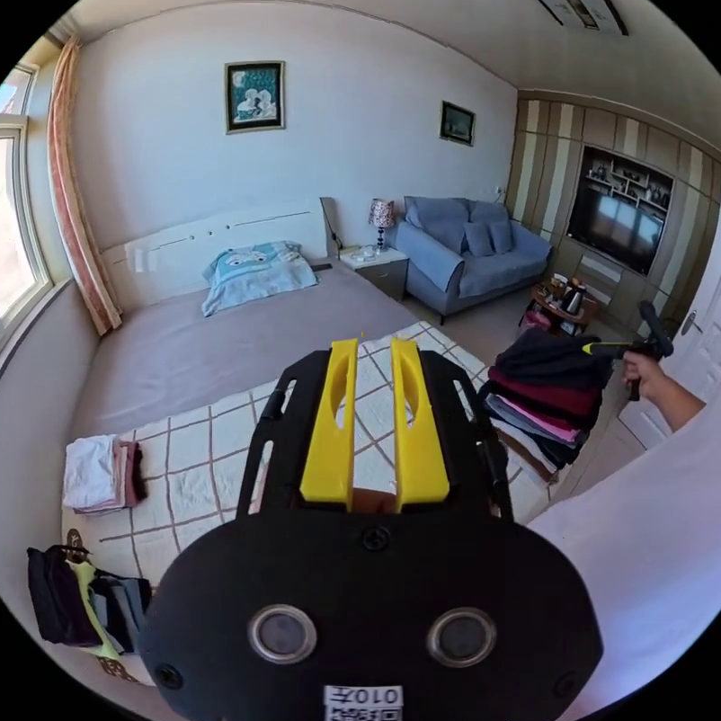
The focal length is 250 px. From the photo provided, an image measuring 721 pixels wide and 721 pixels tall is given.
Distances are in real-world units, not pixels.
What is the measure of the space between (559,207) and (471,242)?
1807mm

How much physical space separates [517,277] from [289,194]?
2724 millimetres

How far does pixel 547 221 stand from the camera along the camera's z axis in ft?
9.181

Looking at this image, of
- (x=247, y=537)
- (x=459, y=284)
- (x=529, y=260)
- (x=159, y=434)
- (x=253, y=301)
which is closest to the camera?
(x=247, y=537)

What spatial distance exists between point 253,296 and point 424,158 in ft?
7.578

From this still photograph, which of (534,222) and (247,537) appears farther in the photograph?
(534,222)

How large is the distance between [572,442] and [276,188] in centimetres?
242.8

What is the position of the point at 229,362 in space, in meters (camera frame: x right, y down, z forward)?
(-0.667, 0.018, 1.187)

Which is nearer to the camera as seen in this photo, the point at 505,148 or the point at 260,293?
the point at 260,293

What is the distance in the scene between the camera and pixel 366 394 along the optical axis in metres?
1.057

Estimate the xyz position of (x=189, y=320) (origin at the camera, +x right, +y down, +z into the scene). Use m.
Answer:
(-1.168, -0.256, 1.472)

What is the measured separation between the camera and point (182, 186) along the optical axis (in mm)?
1347

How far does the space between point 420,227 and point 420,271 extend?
466 mm

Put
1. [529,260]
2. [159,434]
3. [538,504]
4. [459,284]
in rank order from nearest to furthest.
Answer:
[538,504]
[159,434]
[459,284]
[529,260]

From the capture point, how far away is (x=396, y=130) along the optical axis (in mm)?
1805

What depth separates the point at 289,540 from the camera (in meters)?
0.048

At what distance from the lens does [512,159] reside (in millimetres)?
2636

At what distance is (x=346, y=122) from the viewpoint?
1.592 meters

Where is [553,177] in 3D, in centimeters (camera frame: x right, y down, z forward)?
(282.6, -261.4, 238.0)

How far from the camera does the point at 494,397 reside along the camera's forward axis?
74.8 centimetres

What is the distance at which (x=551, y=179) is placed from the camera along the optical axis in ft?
7.934

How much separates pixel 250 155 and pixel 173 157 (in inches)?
24.53

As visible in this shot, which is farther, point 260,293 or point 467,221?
point 467,221
